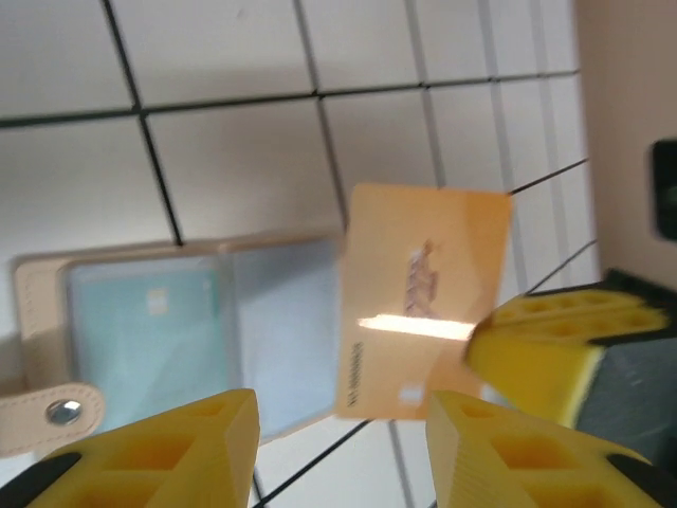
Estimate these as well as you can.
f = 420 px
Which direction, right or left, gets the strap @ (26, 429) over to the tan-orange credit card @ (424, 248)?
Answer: right
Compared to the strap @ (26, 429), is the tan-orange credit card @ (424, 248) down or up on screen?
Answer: up
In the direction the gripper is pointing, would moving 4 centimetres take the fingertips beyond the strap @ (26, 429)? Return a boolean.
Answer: true
